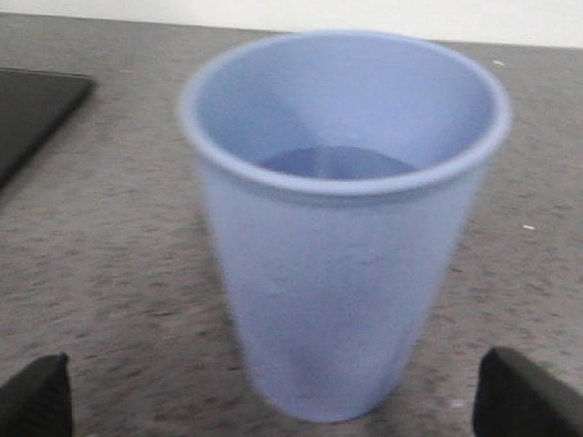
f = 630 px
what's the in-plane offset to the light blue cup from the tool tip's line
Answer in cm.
1.3 cm right, 2.6 cm up.

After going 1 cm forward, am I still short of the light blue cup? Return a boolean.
True

